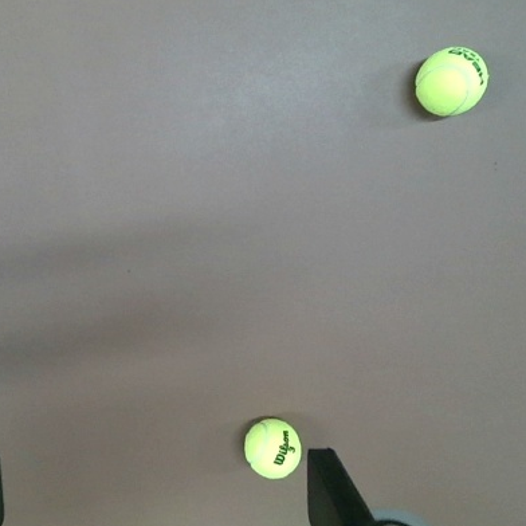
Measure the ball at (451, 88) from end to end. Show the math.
Physical span ≈ 6.5 cm
Edges: (451, 47), (451, 114)
Span in the image = 114 - 47 = 67 px
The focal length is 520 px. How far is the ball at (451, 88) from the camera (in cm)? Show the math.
Distance = focal length × physical span / span in the image = 520 × 6.5 / 67 = 50.4 cm
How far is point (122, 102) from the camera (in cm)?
57.6
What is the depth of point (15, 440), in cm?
67.2
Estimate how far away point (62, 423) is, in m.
0.67
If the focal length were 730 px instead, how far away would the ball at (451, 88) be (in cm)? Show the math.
Distance = focal length × physical span / span in the image = 730 × 6.5 / 67 = 70.8 cm
